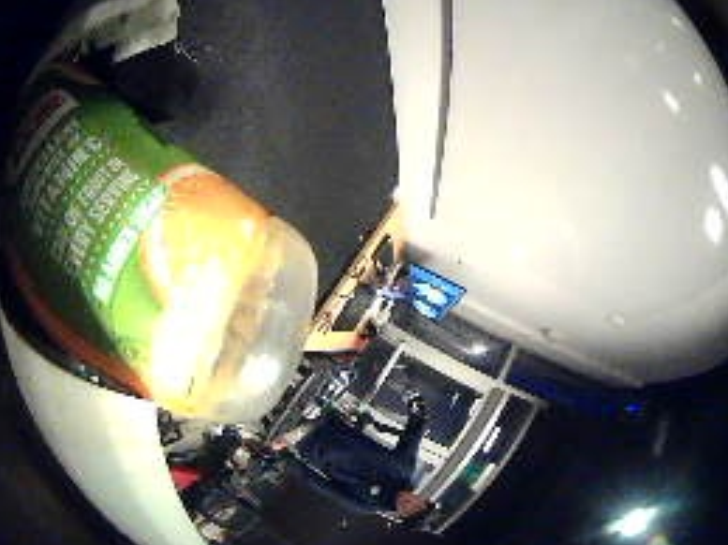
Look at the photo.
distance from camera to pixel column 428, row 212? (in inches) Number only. 34.2
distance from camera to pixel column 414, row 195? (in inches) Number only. 32.3
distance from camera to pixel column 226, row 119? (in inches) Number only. 8.3
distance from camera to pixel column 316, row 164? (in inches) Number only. 15.6
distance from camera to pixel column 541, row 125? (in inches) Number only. 12.4
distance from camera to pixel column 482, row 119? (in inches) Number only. 16.0
